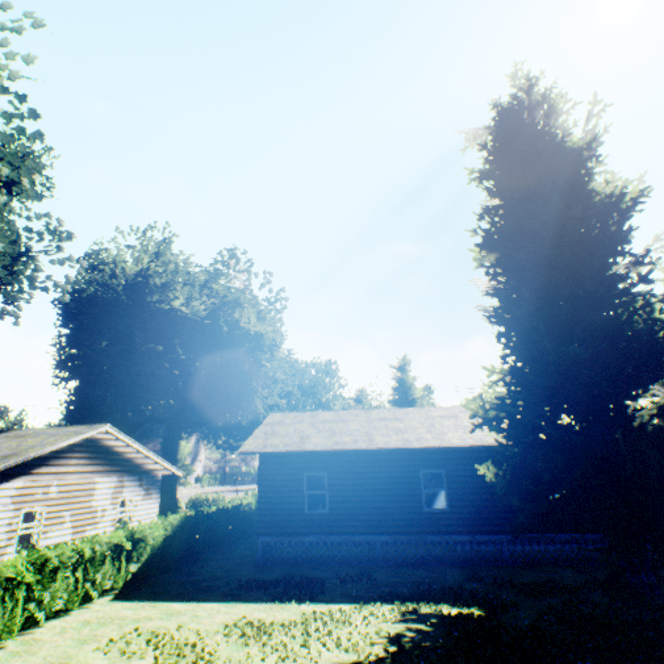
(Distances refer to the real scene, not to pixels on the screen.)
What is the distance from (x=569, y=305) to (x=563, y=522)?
7294 mm

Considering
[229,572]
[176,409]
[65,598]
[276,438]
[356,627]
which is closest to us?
[356,627]

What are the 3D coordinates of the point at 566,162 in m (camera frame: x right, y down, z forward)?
(8.93, -6.53, 16.10)

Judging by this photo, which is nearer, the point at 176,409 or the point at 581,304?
the point at 581,304

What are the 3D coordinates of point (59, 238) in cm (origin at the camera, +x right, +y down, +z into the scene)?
(-1446, -497, 2142)

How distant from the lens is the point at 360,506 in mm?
18499

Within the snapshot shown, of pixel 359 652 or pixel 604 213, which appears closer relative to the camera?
pixel 359 652

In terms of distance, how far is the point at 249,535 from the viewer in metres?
25.7

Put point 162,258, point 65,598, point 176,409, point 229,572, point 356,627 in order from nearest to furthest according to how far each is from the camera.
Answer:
point 356,627, point 65,598, point 229,572, point 162,258, point 176,409

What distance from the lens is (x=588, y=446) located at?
44.3ft

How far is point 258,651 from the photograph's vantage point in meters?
10.0

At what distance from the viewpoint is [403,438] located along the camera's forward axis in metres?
18.9

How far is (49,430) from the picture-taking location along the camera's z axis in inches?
750

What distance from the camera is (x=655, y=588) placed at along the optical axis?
45.3 ft

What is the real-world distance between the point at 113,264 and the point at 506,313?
30005 mm

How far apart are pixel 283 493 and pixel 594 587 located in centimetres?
1154

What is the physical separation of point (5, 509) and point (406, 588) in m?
14.2

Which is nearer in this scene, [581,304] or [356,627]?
[356,627]

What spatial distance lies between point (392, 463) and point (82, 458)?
13457 mm

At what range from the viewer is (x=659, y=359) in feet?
45.4

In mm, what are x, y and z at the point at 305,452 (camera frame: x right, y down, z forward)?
(-1224, 5386, 19306)

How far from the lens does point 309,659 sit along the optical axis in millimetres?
9649

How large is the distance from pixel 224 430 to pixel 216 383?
20.6 ft
